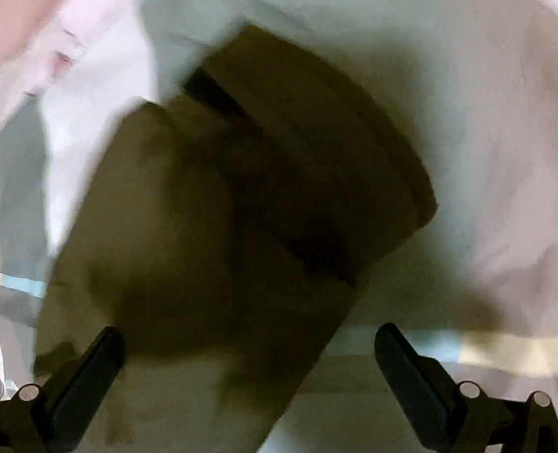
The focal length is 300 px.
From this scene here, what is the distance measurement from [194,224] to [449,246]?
0.116m

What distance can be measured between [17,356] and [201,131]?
468 mm

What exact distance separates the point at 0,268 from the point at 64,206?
0.242 metres

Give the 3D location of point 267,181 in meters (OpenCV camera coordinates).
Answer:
(-0.005, -0.019, 0.125)

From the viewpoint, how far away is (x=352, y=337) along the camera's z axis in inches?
5.34

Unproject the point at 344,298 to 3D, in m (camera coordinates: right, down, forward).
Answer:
(0.029, 0.030, 0.124)

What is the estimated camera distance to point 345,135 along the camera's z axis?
0.377 ft

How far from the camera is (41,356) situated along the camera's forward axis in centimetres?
17.4

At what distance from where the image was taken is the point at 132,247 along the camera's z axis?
0.141 m

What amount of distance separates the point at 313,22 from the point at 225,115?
77 millimetres

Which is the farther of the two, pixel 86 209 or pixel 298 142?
pixel 86 209

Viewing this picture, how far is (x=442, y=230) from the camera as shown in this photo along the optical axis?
122 mm

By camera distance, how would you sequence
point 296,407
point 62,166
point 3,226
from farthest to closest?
point 3,226
point 62,166
point 296,407

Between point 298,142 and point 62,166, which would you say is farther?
point 62,166

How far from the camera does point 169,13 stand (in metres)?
0.175

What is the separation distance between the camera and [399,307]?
128 mm

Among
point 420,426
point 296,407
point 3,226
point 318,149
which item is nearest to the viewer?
point 420,426

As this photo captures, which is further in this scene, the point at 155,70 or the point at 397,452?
the point at 155,70

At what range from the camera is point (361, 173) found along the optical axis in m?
0.113

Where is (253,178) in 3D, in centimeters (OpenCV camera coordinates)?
(-1.1, -2.0, 12.7)

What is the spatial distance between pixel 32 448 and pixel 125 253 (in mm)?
118

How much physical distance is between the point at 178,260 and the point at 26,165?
29.1cm

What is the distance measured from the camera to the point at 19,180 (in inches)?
10.26
